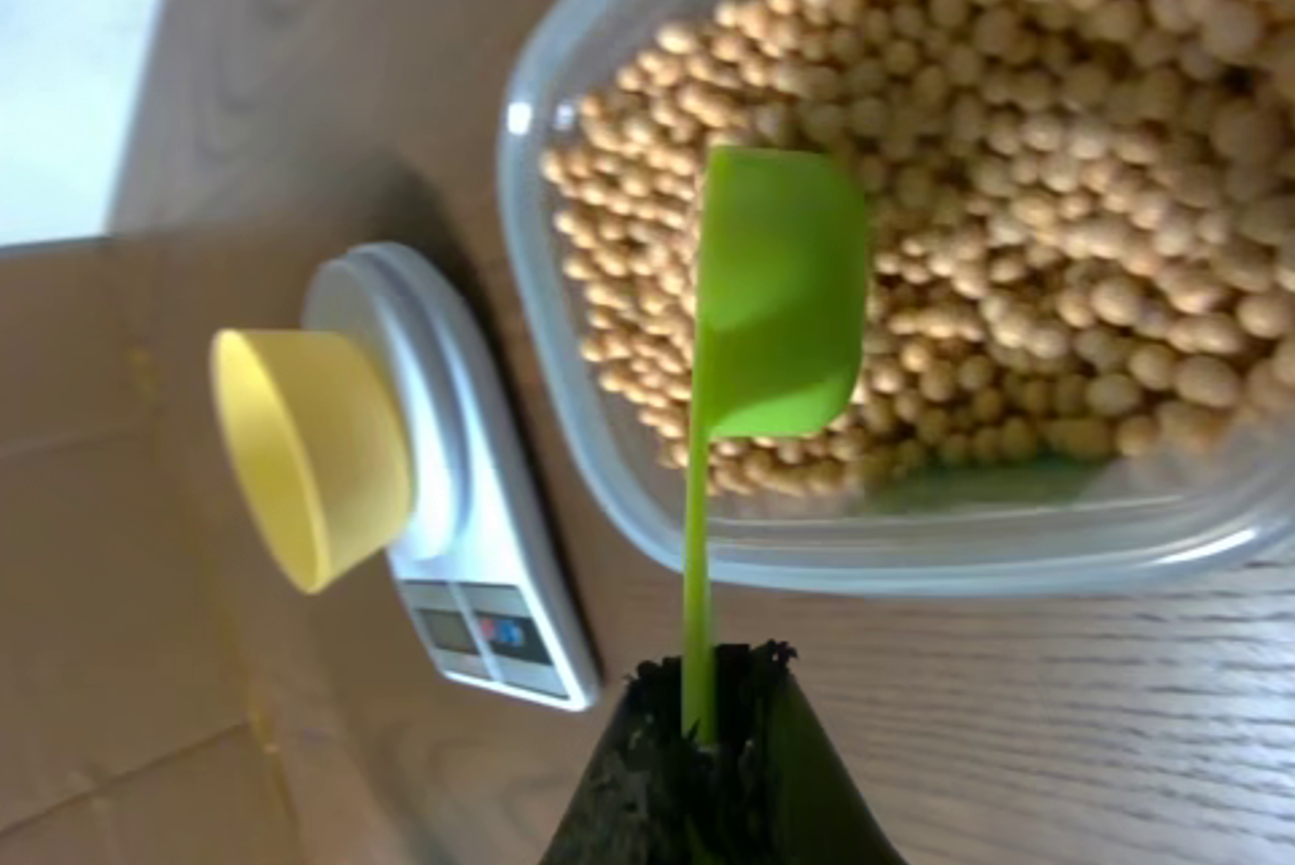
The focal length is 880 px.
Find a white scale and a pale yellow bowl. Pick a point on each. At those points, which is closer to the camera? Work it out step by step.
White scale: pixel (480, 580), depth ≈ 39.0 cm
Pale yellow bowl: pixel (310, 427), depth ≈ 33.4 cm
Compare the depths: 33.4 < 39.0
Closer: pale yellow bowl
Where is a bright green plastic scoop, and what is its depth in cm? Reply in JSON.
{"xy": [784, 260], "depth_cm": 12.4}
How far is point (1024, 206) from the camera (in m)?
0.131
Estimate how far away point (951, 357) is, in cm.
14.9
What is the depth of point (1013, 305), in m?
0.136
